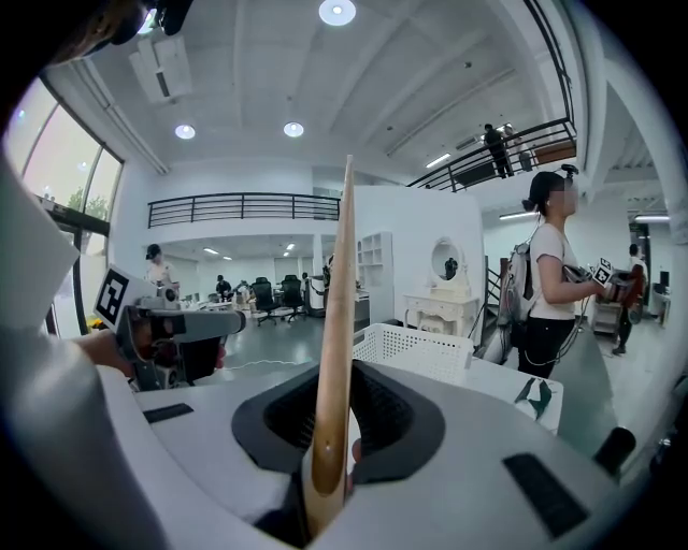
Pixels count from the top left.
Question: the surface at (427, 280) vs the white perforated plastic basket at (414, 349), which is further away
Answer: Farther: the surface at (427, 280)

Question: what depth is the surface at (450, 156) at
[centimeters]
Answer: The surface at (450, 156) sits about 504.1 cm away.

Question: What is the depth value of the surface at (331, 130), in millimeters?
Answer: The camera is 4483 mm from the surface at (331, 130).

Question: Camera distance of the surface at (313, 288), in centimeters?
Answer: About 406.4 cm from the camera.

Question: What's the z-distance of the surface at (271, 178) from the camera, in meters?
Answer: Looks like 4.283 m.

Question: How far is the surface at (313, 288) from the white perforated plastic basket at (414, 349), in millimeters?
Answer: I get 3690 mm.

